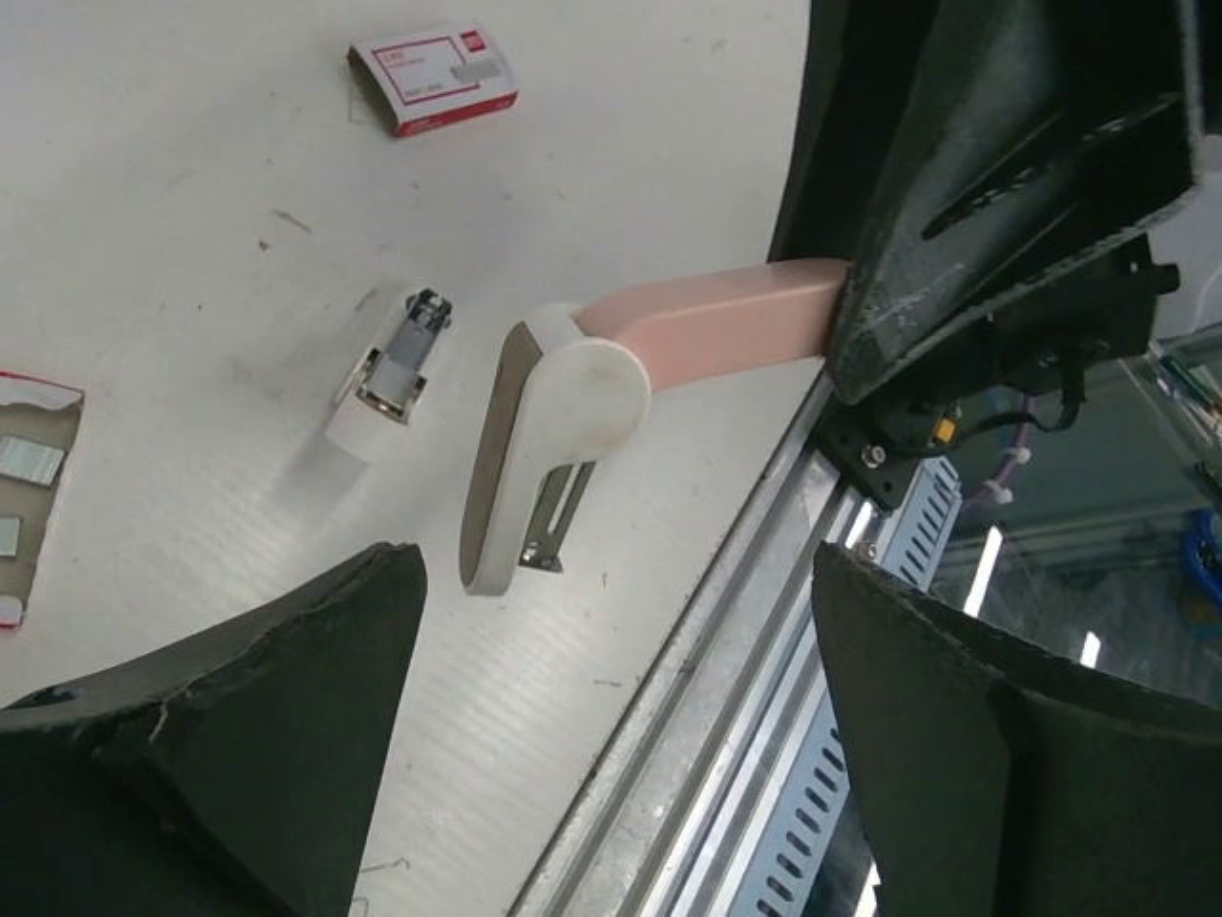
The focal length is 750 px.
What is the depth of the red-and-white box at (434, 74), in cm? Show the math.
Physical span ~ 6.6 cm
Endpoints: (367, 93), (502, 55)
Span in the image = sqrt((502 - 367)**2 + (93 - 55)**2) = 140 px
Distance = focal length * physical span / span in the image = 750 * 6.6 / 140 = 35.4 cm
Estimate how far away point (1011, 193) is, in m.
0.148
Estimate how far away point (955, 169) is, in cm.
14.1
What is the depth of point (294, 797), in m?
0.094
